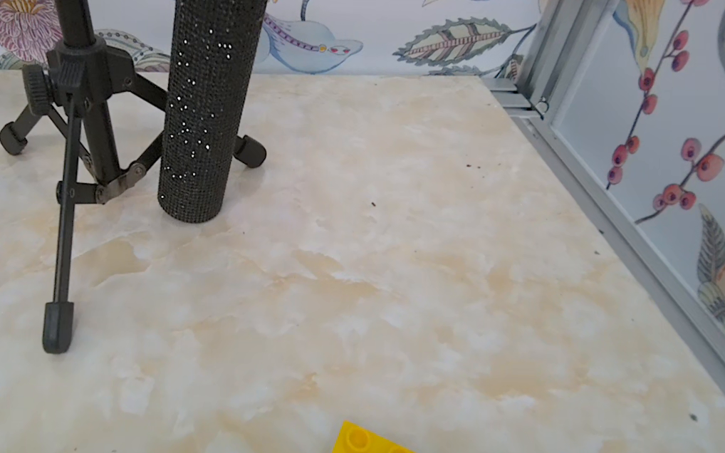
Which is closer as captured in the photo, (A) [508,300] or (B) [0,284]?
(B) [0,284]

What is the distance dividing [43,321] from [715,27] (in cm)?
45.4

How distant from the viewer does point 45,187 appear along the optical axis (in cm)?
26.8

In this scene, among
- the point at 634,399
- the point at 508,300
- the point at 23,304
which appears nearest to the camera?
the point at 23,304

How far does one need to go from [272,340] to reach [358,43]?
0.317 metres

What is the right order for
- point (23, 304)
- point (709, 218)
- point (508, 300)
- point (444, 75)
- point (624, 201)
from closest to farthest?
point (23, 304) → point (508, 300) → point (709, 218) → point (624, 201) → point (444, 75)

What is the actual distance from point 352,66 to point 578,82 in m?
0.210

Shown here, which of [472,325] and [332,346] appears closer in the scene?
[332,346]

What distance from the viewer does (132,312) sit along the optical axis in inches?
8.57

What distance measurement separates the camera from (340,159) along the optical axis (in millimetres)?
344

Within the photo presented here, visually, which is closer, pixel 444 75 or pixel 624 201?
pixel 624 201

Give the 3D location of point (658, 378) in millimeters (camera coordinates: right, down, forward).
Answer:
(135, 68, 254)

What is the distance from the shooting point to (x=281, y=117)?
370mm

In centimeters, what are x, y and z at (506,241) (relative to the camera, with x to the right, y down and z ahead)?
(8.2, 0.9, 30.9)

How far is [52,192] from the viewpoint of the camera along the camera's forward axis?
26.5 cm

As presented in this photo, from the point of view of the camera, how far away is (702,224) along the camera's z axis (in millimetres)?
385

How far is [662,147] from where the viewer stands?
0.416 metres

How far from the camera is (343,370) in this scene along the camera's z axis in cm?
22.0

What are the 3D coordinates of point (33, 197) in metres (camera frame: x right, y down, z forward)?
(-0.201, -0.017, 0.259)

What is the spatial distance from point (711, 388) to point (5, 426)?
1.032ft

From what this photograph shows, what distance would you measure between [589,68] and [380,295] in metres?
0.345

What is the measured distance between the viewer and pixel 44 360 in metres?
0.189

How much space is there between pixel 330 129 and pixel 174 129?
157mm
